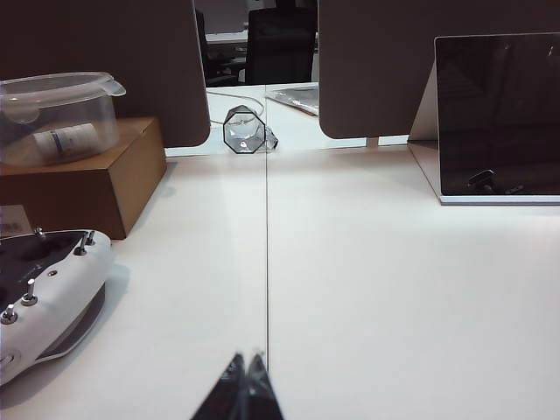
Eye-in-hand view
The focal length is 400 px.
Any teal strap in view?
No.
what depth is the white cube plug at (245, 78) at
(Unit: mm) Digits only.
Can't see any white cube plug.
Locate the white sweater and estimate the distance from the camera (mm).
Not in frame.
